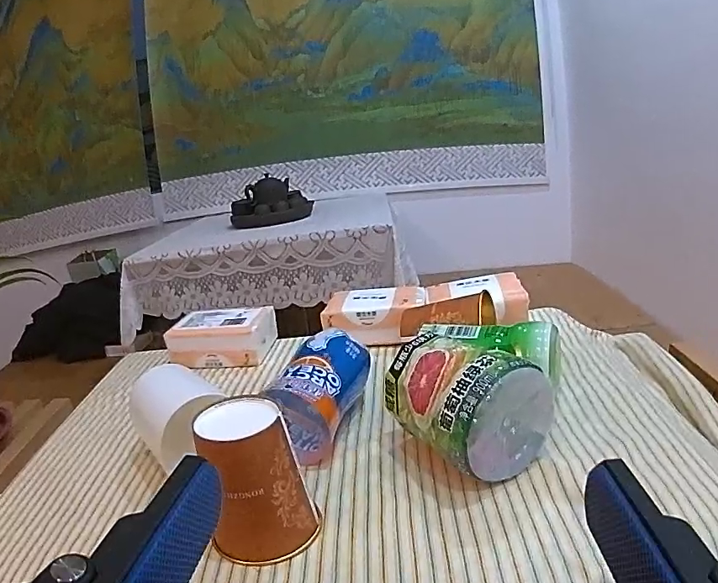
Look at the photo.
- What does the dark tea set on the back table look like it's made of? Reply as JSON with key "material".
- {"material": "ceramic or clay"}
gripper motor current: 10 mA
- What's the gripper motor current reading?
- The gripper motor current is 10 mA.
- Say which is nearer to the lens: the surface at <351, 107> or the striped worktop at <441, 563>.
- It looks like the striped worktop at <441, 563> is nearer.
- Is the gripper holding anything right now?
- No, it's empty.
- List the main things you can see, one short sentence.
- I see paper cups, a drink bottle, a green fruit-label container, tissue packs, a striped cloth, a dark tea set on a lace-covered table, and landscape paintings on the wall.
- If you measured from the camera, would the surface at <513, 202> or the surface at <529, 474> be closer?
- That would be the surface at <529, 474>.
